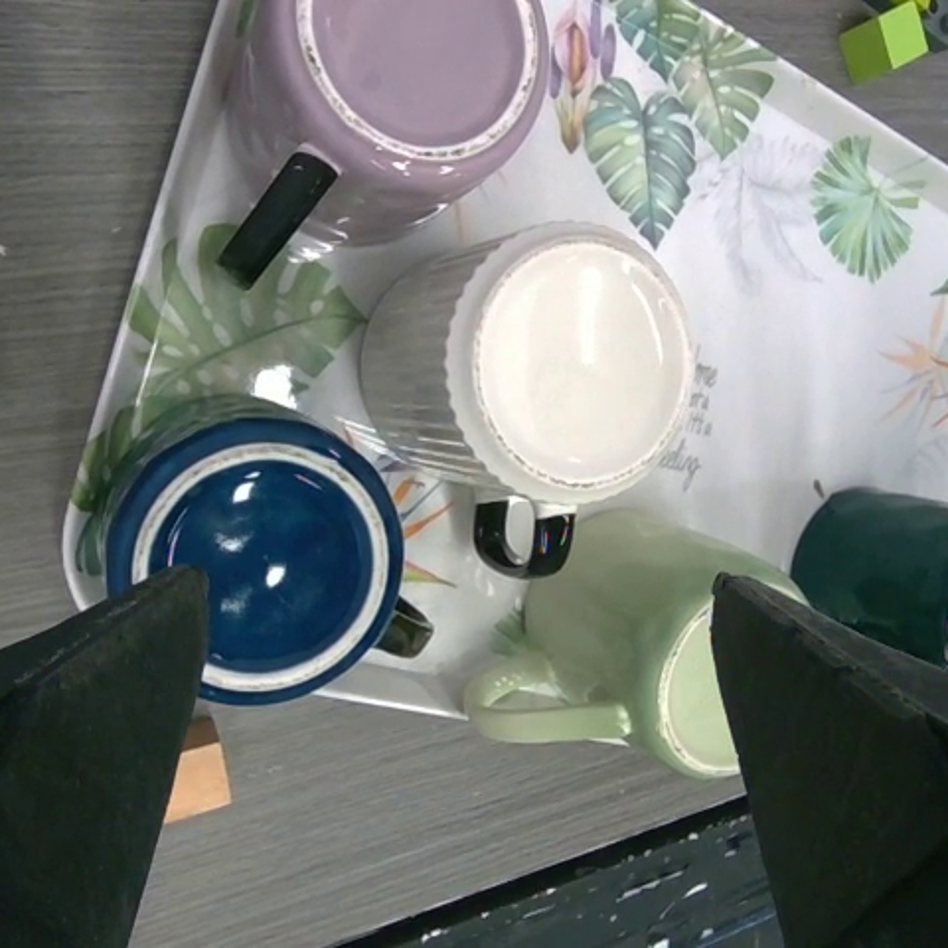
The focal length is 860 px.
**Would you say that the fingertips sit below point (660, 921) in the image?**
No.

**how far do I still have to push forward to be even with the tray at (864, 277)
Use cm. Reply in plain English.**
Measured along the approach axis, the fingertips are short of the tray at (864, 277) by 26.3 cm.

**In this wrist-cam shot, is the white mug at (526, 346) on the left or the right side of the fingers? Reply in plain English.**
Relative to the gripper, the white mug at (526, 346) is on the right.

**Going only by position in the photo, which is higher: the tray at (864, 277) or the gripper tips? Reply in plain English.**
In the photo, the tray at (864, 277) appears higher than the gripper tips.

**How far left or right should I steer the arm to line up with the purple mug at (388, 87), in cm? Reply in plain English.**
The side-to-side move that centers the gripper on the purple mug at (388, 87) is 2.0 cm to the left.

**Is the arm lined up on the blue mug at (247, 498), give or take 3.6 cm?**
No

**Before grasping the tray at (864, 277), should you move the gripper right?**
Yes

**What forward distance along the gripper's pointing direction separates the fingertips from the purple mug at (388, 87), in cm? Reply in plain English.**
Only counting the approach direction, the purple mug at (388, 87) is forward of the fingertip plane by 14.8 cm.

